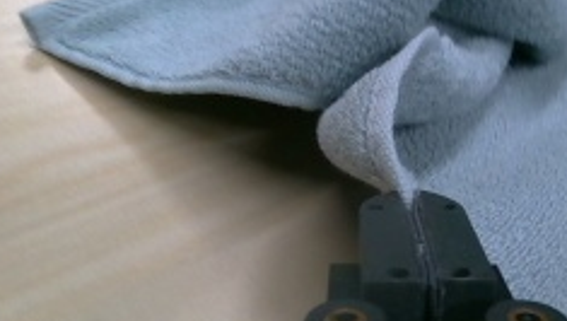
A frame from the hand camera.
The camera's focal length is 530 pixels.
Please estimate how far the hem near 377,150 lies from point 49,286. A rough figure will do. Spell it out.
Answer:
ninety-six millimetres
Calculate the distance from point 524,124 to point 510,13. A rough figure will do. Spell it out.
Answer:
forty-five millimetres
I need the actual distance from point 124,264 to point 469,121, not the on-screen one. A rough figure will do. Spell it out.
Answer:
one hundred thirty-six millimetres
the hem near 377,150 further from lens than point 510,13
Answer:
no
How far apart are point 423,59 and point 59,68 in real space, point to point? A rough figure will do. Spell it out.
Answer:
one hundred thirty-two millimetres
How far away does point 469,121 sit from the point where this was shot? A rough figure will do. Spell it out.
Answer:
two hundred three millimetres
